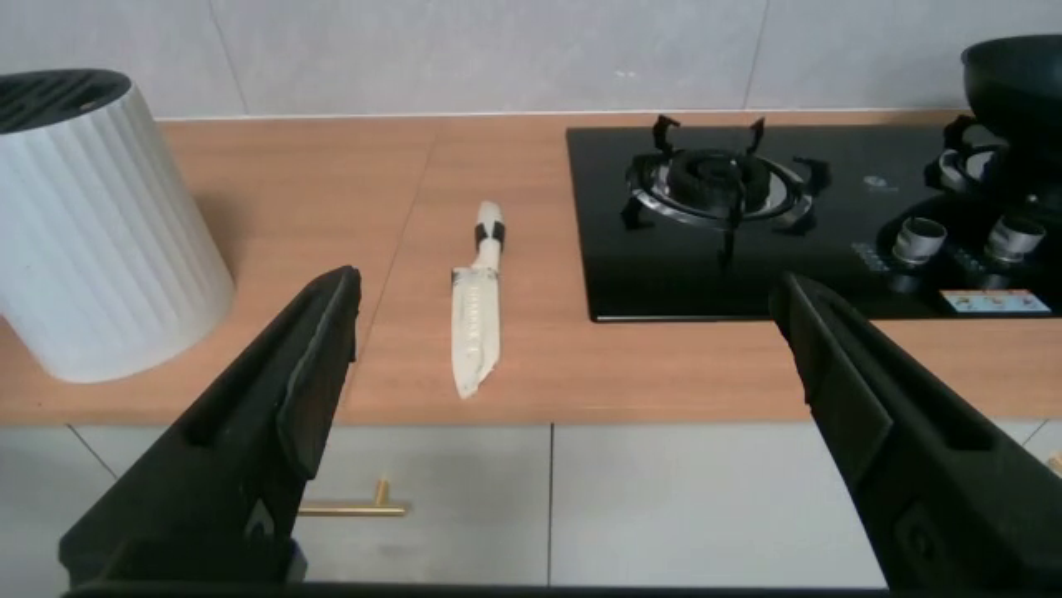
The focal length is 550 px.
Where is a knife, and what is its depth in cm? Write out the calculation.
Position in the image: (477, 321)
Opposite edges: (454, 298), (497, 300)
Span in the image = √((497 − 454)² + (300 − 298)²) = 43 px
Real span ≈ 3.9 cm
Distance from the camera = focal length × real span / span in the image = 550 × 3.9 / 43 = 49.9 cm
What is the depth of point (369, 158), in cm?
71.2
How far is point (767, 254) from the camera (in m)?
0.554
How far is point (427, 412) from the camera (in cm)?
42.4
